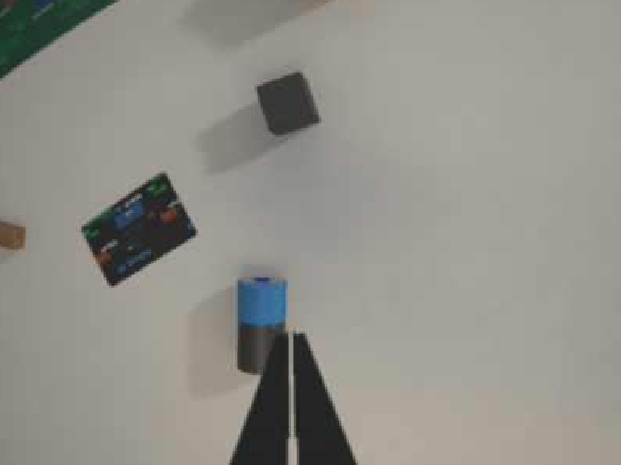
What's nearer the camera in this picture, the battery at [259, 321] or the surface at [28, 171]? Answer in JSON. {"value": "battery at [259, 321]"}
Please report the distance between the lens and the card at [139, 229]. [millimetres] Answer in JSON. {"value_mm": 368}
Does the block at [2, 234] or the cube at [288, 104] sit farther from the camera? Answer in JSON. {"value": "block"}
Please report the distance between the lens and the surface at [101, 305]. [millimetres] Answer in JSON. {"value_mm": 378}
The surface at [336, 25] closer than the surface at [13, 313]? Answer in JSON. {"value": true}
I'd like the distance from the camera to the surface at [436, 322]. [millimetres] Answer in JSON. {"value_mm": 342}
Can you tell how far the surface at [592, 0] is from the camera? [millimetres] Answer in JSON. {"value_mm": 309}
